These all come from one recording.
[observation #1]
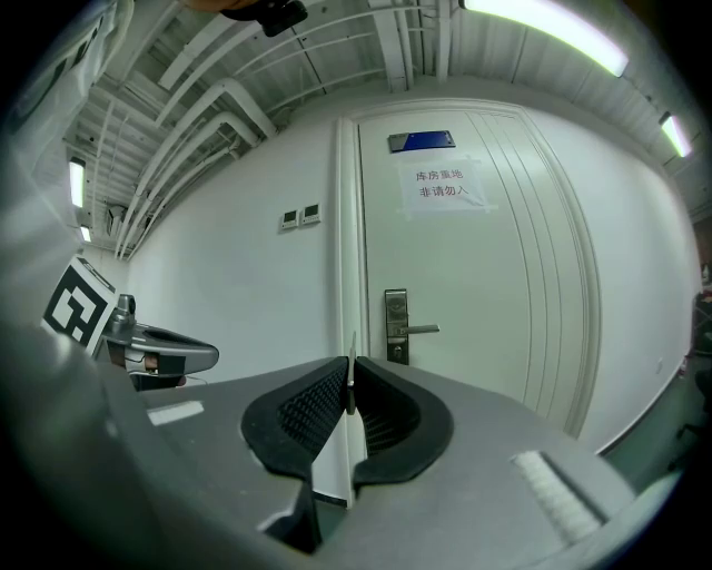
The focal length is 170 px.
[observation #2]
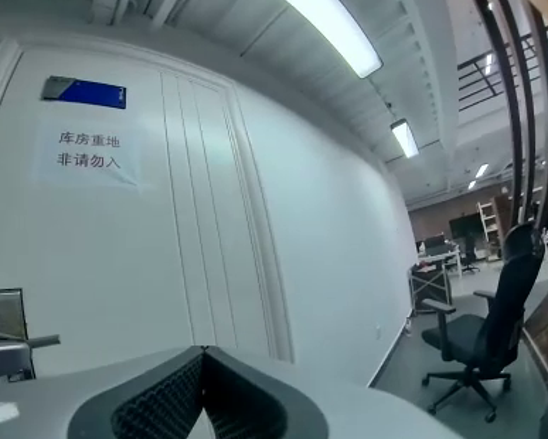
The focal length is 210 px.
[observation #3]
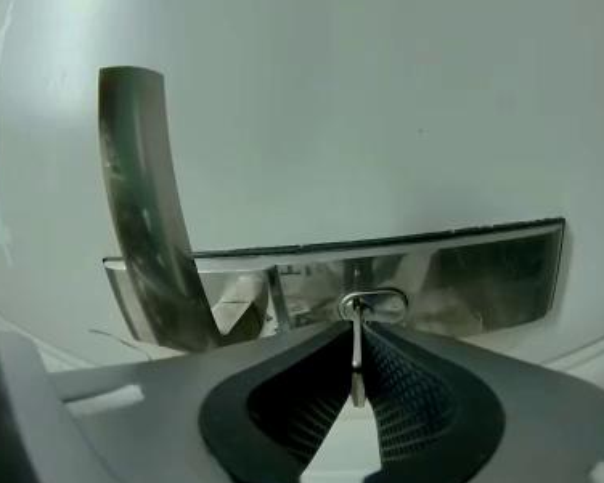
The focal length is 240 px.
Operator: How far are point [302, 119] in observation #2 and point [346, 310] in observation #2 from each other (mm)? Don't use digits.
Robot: One thousand three hundred twenty-nine millimetres.
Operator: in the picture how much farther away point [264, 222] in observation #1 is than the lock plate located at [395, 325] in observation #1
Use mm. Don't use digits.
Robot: Two hundred thirty-five millimetres.
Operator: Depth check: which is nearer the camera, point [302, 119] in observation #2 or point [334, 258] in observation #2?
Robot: Point [334, 258] in observation #2.
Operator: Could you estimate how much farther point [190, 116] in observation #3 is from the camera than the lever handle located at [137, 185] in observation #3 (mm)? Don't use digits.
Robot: Thirty-four millimetres.
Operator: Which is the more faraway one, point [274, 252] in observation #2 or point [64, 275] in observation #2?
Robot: Point [274, 252] in observation #2.
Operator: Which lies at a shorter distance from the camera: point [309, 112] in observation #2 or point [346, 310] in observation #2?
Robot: Point [346, 310] in observation #2.
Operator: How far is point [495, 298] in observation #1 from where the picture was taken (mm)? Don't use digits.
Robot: Four hundred forty millimetres.
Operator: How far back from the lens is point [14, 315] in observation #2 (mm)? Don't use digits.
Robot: Two hundred four millimetres.
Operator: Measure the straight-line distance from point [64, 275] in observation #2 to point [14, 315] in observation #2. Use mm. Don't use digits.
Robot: One hundred fifty millimetres.
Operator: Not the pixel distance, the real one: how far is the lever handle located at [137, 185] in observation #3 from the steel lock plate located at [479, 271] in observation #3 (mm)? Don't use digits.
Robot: One hundred sixty-nine millimetres.
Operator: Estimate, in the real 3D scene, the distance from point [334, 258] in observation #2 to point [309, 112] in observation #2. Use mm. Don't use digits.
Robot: One thousand two hundred five millimetres.
